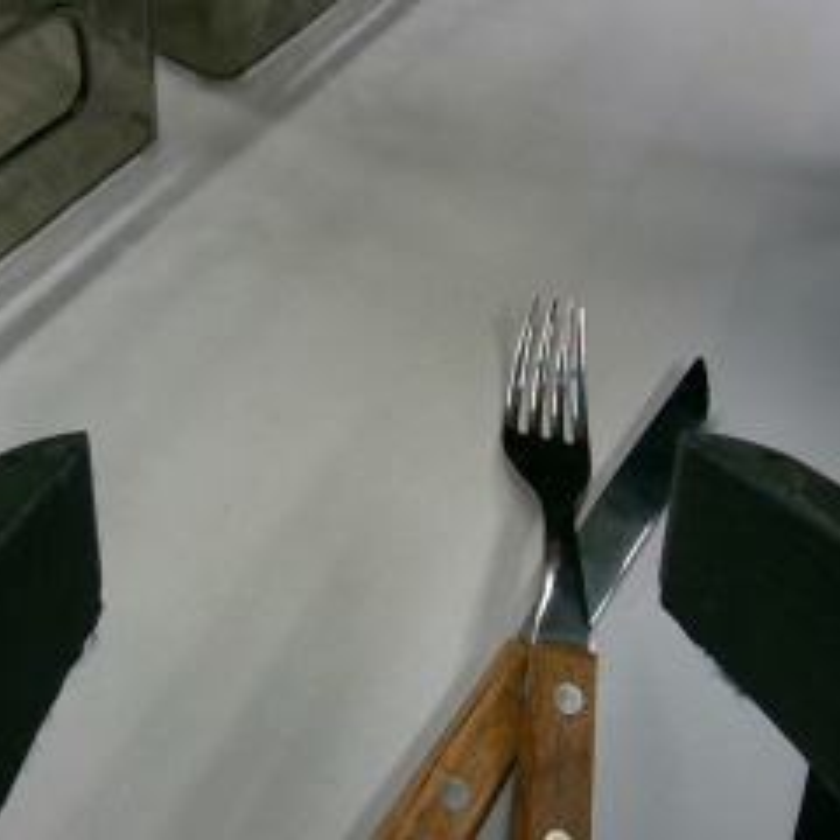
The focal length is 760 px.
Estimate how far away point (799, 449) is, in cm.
21.5
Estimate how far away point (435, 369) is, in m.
0.217
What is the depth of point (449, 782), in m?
0.150
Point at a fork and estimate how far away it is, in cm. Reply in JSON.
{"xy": [547, 411], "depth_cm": 21.1}
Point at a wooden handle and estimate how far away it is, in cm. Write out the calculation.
Location: (442, 806)
Edge pixels: (442, 736), (504, 775)
Span in the image = sqrt((504 - 442)**2 + (775 - 736)**2) = 73 px
True span ~ 1.4 cm
Depth = focal length * true span / span in the image = 760 * 1.4 / 73 = 14.6 cm
